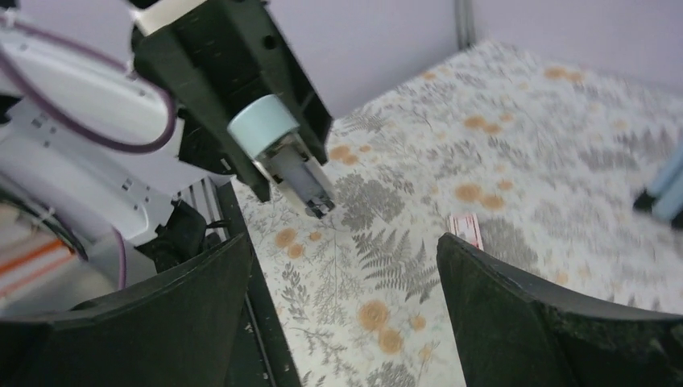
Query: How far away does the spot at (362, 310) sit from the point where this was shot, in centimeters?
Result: 45.2 centimeters
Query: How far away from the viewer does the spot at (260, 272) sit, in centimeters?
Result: 55.4 centimeters
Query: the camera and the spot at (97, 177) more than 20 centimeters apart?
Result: yes
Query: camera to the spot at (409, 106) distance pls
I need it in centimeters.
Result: 75.2 centimeters
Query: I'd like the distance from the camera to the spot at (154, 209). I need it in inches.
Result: 17.4 inches
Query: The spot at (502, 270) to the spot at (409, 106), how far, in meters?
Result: 0.695 meters
